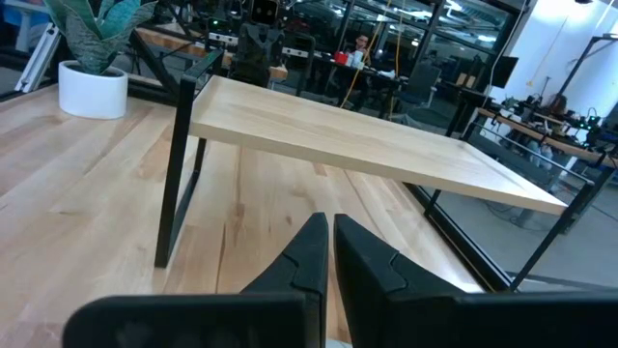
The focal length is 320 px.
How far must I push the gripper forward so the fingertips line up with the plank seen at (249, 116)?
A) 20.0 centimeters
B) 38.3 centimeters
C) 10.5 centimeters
A) 20.0 centimeters
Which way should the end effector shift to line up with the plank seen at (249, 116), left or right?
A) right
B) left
B) left
